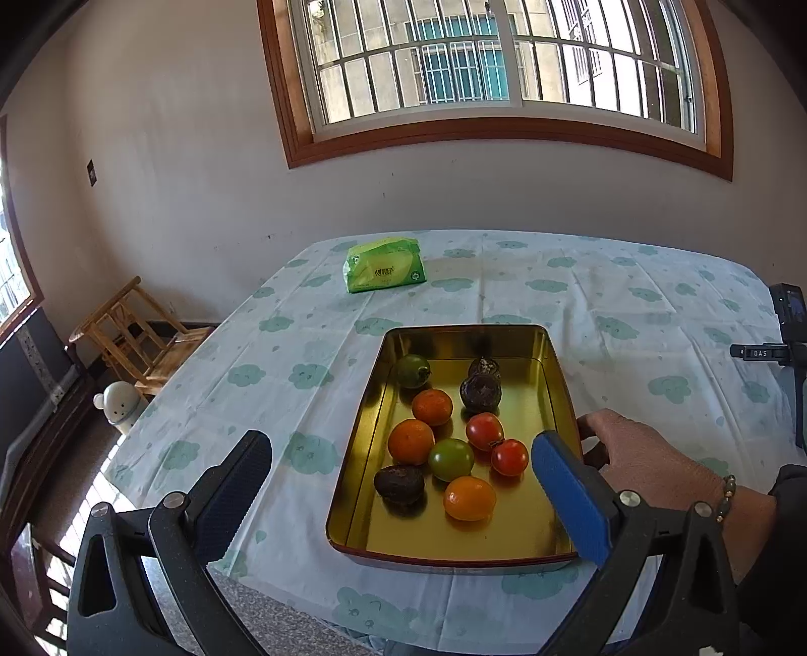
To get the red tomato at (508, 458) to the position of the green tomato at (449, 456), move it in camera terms 1.9 in to the left, 0.1 in up and 0.1 in forward.
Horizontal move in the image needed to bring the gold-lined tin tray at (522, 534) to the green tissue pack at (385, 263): left.
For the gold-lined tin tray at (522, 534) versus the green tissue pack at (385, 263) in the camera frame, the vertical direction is down.
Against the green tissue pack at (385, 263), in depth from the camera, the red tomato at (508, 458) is closer.
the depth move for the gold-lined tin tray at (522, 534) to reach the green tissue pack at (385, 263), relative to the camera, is farther
